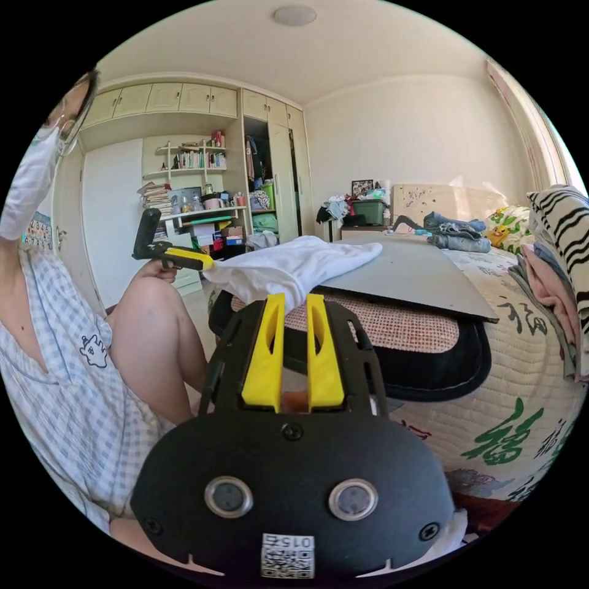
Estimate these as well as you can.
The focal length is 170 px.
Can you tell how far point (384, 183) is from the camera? 210.5 cm
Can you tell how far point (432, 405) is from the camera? 15.3 cm
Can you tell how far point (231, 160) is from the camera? 215.1 cm
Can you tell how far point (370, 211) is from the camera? 216.5 cm
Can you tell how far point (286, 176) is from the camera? 257.2 cm
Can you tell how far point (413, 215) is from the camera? 194.9 cm
